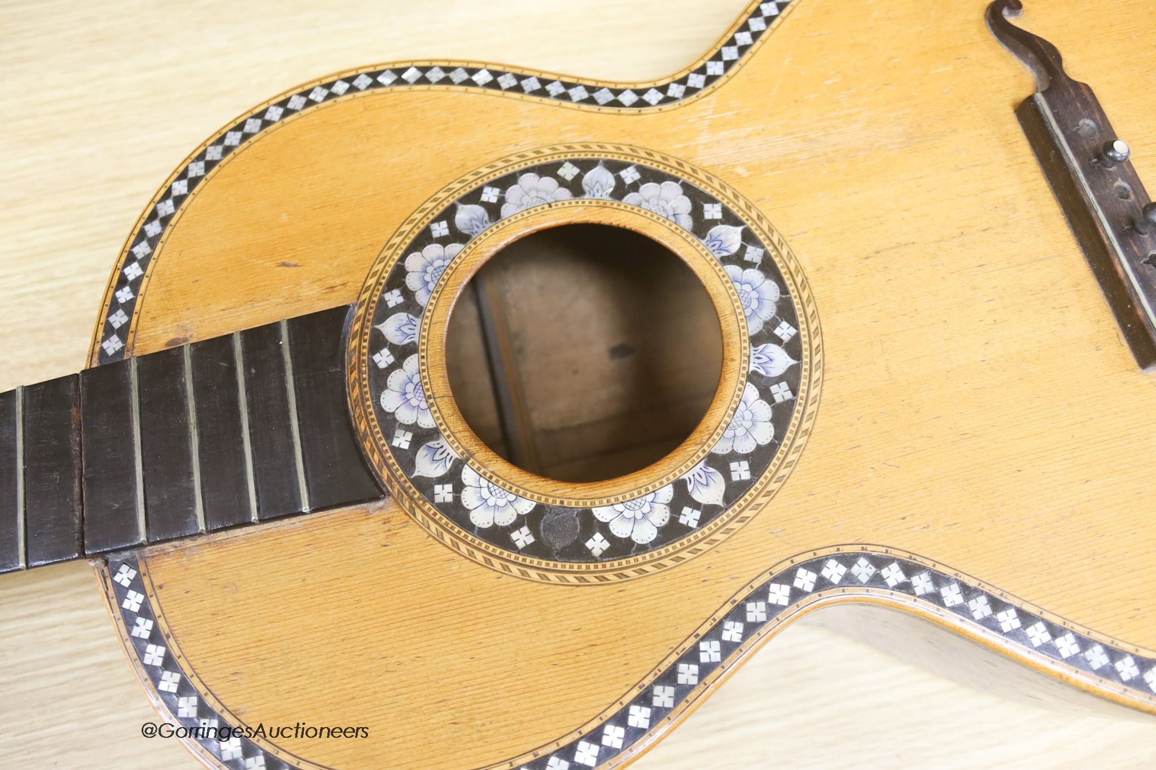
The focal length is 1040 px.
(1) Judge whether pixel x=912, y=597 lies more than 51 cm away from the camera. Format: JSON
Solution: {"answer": false}
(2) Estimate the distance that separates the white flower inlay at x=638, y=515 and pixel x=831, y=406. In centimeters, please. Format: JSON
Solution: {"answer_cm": 6.3}
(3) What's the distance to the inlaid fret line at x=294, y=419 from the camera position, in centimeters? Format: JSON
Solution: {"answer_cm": 29.5}
